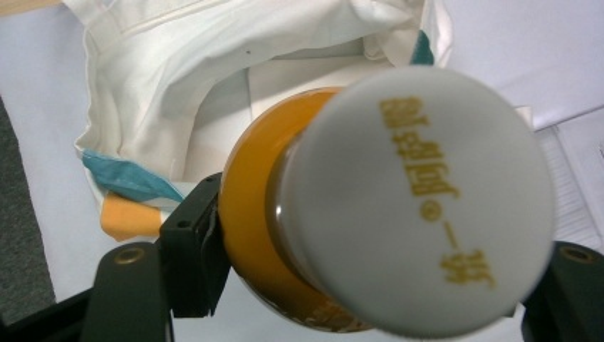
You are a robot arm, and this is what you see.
Q1. Given the spot at pixel (251, 94) and the spot at pixel (543, 298), return the one farther from the camera.
A1. the spot at pixel (251, 94)

Q2. Is the spot at pixel (89, 32) located more distant from the camera compared to the spot at pixel (136, 43)? Yes or no?
A2. no

Q3. Which is the closer of the two, the spot at pixel (86, 164) or the spot at pixel (131, 36)?
A3. the spot at pixel (86, 164)

Q4. what depth is the spot at pixel (67, 80) at
Measure in inches.
A4. approximately 12.0 inches

Q5. Distance between the spot at pixel (131, 36) and the spot at pixel (67, 80) please
Measure in inches.
A5. approximately 3.7 inches

